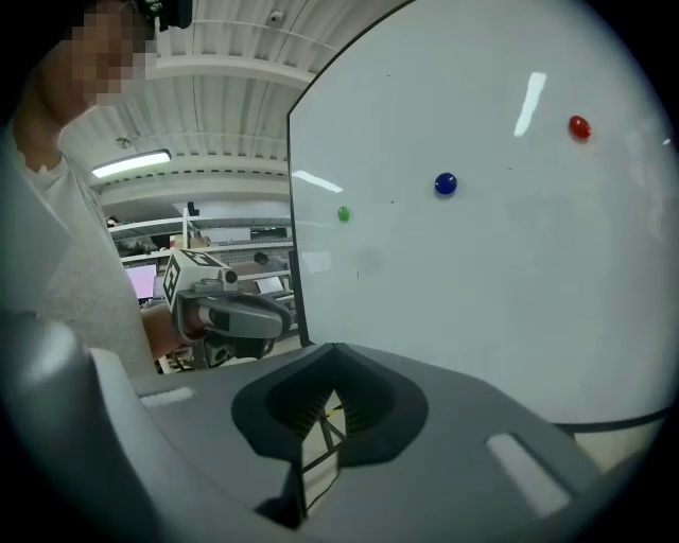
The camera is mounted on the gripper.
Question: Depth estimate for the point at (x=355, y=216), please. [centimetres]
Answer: 31.5

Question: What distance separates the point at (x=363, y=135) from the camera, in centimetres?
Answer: 27.1

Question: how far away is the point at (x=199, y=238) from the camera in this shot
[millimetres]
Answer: 1578

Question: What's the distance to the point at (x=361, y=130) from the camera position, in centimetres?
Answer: 27.2

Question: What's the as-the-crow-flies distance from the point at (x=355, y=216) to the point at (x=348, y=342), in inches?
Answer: 11.6

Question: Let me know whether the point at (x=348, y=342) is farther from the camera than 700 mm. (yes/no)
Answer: No.

